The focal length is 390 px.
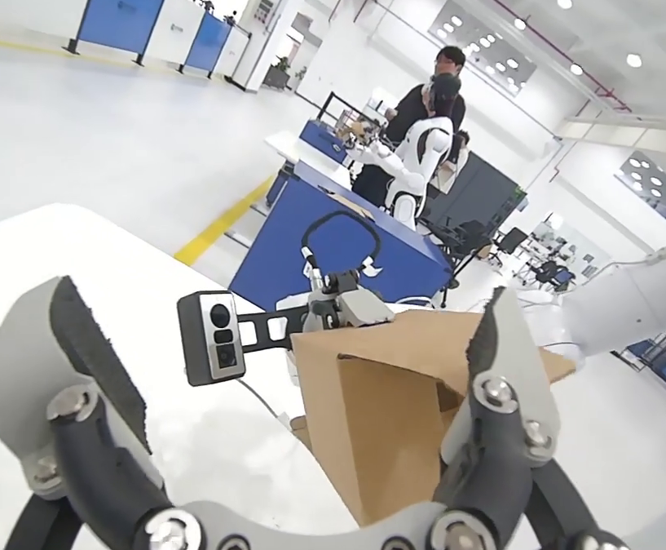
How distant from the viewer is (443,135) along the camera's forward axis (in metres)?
2.294

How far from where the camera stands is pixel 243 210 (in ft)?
9.412

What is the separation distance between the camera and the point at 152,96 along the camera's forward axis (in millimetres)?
3853

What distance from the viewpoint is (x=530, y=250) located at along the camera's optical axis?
20.565ft

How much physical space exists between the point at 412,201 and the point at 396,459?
2.399m

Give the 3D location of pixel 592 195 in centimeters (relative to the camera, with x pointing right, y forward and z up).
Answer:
(419.8, 639.6, 128.9)

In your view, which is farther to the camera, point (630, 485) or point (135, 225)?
point (630, 485)

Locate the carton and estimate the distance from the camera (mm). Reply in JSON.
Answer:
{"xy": [377, 407], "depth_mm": 154}

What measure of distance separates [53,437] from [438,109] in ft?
8.576

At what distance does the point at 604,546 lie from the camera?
0.070m

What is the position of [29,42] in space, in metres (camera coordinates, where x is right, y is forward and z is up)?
(-2.590, 3.108, 1.992)

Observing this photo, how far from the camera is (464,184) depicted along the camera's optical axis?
4365mm

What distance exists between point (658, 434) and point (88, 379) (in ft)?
19.749

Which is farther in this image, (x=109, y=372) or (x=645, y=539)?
(x=645, y=539)

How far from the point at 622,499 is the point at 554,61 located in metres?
6.336

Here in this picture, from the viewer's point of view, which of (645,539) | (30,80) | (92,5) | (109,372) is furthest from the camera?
(92,5)

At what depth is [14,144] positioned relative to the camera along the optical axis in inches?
74.60

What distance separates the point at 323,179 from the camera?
1.432m
